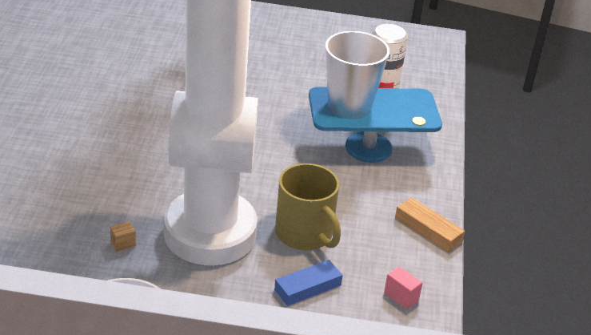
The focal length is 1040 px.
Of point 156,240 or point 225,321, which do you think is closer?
point 225,321

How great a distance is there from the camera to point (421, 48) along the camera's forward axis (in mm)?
1765

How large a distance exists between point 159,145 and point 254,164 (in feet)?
0.462

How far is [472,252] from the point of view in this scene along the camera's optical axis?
8.568ft

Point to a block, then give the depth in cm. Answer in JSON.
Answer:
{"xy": [308, 282], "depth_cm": 127.3}

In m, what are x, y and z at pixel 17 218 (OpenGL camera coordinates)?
(-0.359, -0.066, -1.349)

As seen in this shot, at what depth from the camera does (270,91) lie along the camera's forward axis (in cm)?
162.5

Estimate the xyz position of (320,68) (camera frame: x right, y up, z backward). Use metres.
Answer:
(0.040, 0.160, -1.690)

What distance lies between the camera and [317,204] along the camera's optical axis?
1300 mm

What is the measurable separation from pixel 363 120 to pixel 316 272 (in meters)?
0.266

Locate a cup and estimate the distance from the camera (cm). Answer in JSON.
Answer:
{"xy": [353, 78], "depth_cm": 140.1}

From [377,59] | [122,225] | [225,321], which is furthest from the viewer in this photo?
[377,59]

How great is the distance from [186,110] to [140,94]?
1.308 feet

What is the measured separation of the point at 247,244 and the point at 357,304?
0.519 ft

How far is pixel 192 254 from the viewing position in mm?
1296

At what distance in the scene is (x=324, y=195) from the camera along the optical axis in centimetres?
137.2

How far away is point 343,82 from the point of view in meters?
1.411

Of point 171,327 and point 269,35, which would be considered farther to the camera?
point 269,35

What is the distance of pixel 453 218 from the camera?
1.419 metres

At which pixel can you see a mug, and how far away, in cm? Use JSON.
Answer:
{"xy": [308, 215], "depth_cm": 130.9}
